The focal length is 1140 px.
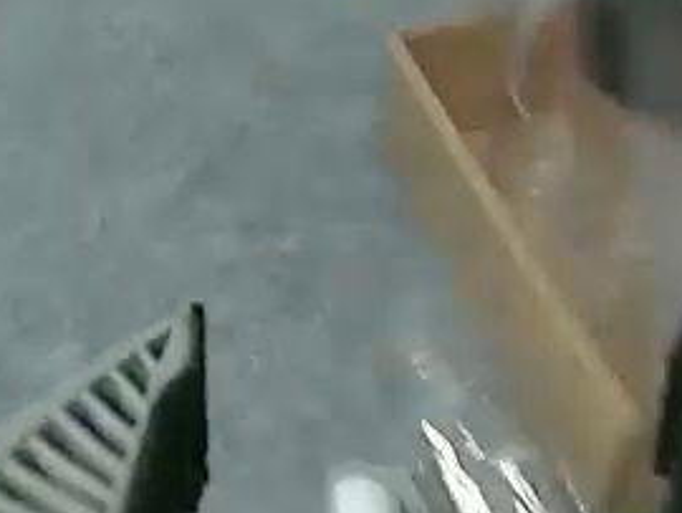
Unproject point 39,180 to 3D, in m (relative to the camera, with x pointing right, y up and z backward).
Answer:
(-0.122, 0.031, -0.457)

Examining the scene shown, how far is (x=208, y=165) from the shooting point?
45.9cm

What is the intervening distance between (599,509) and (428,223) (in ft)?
0.444

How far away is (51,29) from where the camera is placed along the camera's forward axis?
52.2 centimetres

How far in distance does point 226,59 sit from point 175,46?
0.026m

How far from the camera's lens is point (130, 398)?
11.2 cm

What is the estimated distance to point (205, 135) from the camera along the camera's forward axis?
0.470m

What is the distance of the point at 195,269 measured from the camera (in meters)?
0.423

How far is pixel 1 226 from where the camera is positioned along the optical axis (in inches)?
17.37

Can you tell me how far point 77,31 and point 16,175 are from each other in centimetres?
9.4

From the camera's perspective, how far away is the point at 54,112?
0.484 metres

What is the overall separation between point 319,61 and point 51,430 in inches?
16.08

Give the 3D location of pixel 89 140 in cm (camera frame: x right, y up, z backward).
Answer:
(-10.5, 4.8, -47.1)

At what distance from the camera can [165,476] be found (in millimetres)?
109

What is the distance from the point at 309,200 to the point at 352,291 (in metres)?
0.048

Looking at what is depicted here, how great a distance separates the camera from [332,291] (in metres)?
0.414

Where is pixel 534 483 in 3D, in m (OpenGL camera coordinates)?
(0.058, -0.067, -0.349)
